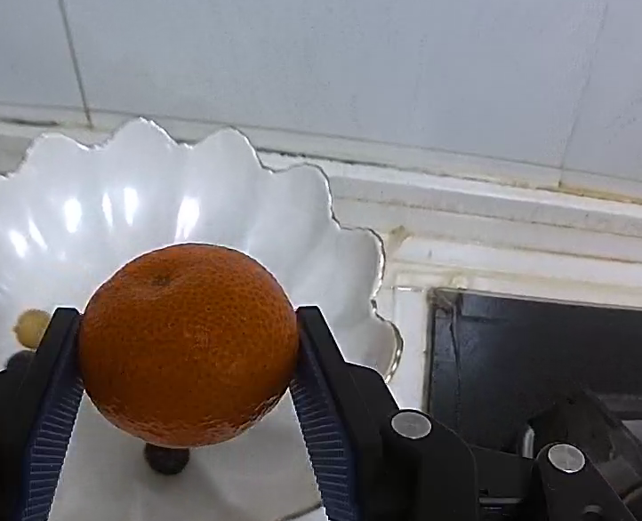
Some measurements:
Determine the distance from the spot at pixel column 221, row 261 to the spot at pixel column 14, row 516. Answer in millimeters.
Roughly 64 mm

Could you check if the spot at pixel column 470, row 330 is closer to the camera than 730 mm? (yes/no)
Yes

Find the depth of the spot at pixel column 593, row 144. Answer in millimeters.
Roughly 329 mm

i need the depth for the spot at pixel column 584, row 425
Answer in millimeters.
Roughly 233 mm

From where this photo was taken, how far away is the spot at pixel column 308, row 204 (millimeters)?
Roughly 319 mm

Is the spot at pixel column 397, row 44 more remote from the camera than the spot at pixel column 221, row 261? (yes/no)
Yes

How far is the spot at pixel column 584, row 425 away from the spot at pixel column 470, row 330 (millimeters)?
Roughly 110 mm

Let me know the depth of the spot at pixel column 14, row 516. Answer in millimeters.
Roughly 62 mm

